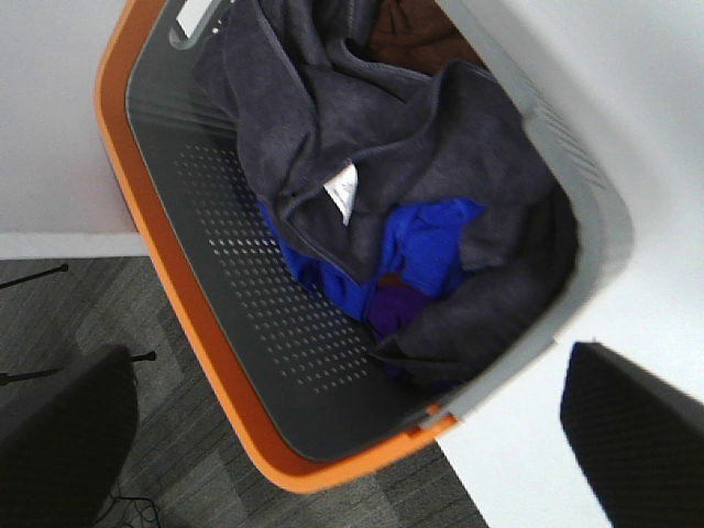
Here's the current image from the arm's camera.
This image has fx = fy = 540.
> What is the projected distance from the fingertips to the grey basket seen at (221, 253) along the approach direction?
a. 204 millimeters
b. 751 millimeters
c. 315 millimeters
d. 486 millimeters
c. 315 millimeters
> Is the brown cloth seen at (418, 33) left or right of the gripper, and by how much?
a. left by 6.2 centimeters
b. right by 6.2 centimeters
b. right by 6.2 centimeters
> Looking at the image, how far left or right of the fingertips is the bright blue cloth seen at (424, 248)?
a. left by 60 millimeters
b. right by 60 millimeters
b. right by 60 millimeters
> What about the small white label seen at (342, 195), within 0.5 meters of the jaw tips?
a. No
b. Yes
b. Yes
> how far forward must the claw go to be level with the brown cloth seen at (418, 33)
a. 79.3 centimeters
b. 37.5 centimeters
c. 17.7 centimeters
b. 37.5 centimeters
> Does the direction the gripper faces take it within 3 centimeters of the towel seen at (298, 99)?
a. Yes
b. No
b. No
